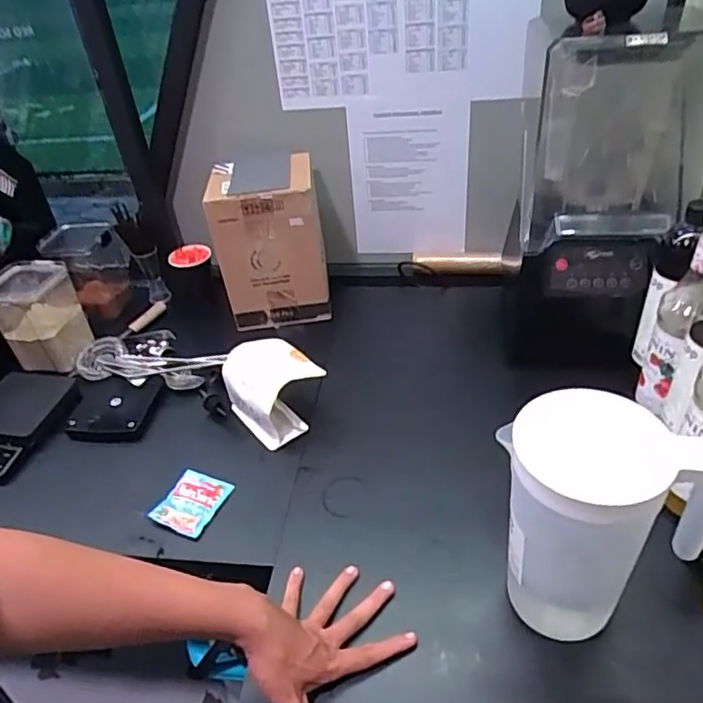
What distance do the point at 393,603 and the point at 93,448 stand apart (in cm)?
49.8

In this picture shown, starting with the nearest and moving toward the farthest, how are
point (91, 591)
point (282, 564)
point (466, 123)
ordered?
point (91, 591) → point (282, 564) → point (466, 123)

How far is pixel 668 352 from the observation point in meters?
0.725

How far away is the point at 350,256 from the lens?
3.946 feet

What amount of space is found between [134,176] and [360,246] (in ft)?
1.448

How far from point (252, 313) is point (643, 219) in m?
0.629

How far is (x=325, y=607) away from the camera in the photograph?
62.1cm

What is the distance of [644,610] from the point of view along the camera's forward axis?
61.3 cm

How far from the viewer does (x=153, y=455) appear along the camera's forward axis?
0.849 metres

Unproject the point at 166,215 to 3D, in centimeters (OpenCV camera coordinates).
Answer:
(-36.9, -27.1, 117.1)

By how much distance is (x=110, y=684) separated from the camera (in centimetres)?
146.0

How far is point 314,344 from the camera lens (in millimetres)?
1032

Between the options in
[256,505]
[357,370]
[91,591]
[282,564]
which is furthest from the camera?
[357,370]

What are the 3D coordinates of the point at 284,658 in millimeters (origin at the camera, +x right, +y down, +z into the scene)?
(-60, 274, 525)

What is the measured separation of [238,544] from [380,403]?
11.36 inches

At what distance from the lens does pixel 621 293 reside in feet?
2.819

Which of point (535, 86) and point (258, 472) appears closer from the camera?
point (258, 472)

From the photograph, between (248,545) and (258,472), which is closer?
(248,545)

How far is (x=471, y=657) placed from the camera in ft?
1.891

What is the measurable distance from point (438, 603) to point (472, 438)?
0.774 feet

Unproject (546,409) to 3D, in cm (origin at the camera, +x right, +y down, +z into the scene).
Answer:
(17.0, 5.1, 51.3)

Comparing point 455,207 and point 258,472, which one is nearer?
point 258,472

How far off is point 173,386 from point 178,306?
0.273 m
